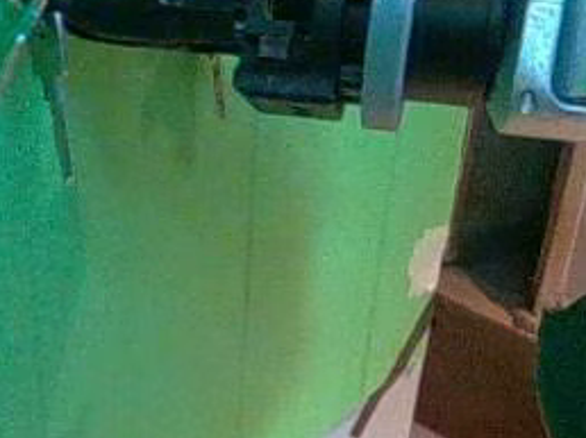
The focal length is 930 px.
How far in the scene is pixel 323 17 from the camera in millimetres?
232

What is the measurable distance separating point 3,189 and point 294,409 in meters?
0.25

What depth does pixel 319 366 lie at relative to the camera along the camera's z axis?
47.9cm

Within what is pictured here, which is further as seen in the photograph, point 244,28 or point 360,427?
point 360,427

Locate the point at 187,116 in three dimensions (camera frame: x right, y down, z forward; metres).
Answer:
(-0.038, -0.036, 0.326)

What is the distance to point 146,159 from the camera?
0.32 meters

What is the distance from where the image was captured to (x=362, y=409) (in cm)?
55.0

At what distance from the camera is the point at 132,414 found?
1.183 ft

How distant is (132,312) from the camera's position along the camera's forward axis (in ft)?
1.11

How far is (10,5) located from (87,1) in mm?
22

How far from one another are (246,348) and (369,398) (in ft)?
0.52

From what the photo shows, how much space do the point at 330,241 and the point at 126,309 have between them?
134mm

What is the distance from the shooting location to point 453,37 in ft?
0.75

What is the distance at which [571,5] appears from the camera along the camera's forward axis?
225 mm

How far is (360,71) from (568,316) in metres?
0.14

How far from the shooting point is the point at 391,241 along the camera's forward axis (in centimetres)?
49.9

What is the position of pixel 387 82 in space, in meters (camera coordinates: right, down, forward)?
(0.022, -0.033, 0.232)

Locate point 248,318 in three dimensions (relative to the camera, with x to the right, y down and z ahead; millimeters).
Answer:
(-20, 44, 405)

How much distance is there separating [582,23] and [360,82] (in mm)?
52
